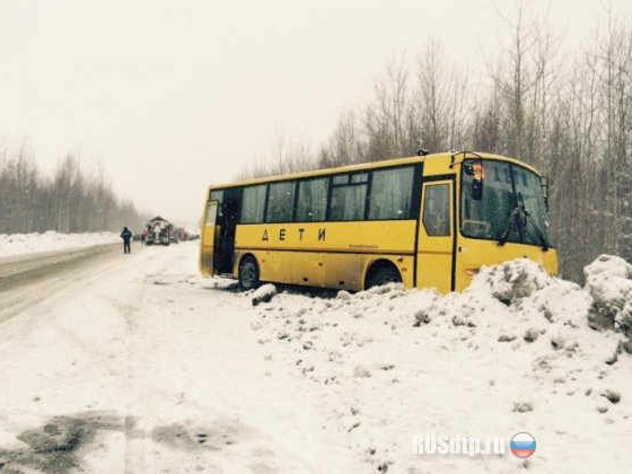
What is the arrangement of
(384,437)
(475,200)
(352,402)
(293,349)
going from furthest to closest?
1. (475,200)
2. (293,349)
3. (352,402)
4. (384,437)

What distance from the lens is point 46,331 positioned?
27.8ft

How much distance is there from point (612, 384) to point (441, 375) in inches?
67.5

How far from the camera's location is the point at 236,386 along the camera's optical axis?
5.91 metres

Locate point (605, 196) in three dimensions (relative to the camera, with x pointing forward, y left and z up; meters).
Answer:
(24.42, -14.04, 1.94)

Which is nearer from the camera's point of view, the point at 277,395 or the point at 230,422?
the point at 230,422

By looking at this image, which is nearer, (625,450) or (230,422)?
(625,450)

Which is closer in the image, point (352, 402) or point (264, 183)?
point (352, 402)

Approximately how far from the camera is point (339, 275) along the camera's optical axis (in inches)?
473

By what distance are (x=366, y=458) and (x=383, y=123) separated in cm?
2631

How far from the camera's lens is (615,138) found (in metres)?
24.4

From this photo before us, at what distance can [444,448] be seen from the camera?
405cm

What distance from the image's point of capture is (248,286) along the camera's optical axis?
15135mm

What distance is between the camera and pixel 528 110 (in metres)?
22.7

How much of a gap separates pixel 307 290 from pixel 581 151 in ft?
64.2

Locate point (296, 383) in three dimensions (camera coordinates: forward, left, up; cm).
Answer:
(607, 23, -174)

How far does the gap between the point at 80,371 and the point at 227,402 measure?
216 centimetres

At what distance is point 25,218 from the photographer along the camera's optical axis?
69.0 meters

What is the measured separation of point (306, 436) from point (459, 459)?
4.33 ft

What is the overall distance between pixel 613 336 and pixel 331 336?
403 cm

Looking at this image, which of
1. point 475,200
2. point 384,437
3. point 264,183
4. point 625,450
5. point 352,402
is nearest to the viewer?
point 625,450

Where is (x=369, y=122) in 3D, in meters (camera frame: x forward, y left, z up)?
(30.27, -3.20, 6.83)

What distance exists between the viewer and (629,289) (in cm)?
528
